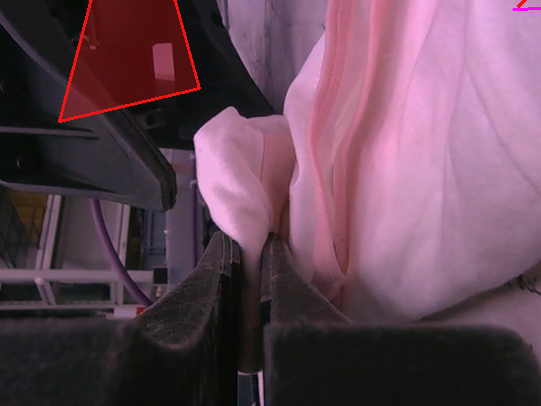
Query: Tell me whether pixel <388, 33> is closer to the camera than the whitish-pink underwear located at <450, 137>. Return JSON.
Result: {"value": false}
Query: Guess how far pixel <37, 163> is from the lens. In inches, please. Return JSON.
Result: {"value_in": 7.0}
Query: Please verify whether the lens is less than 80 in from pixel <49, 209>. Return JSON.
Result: {"value": false}
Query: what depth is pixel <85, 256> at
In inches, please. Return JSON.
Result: {"value_in": 127.8}
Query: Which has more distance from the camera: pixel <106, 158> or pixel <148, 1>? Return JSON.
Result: {"value": "pixel <148, 1>"}
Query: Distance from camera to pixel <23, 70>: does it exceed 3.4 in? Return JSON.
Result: {"value": true}
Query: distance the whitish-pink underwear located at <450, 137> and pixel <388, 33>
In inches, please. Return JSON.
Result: {"value_in": 1.8}
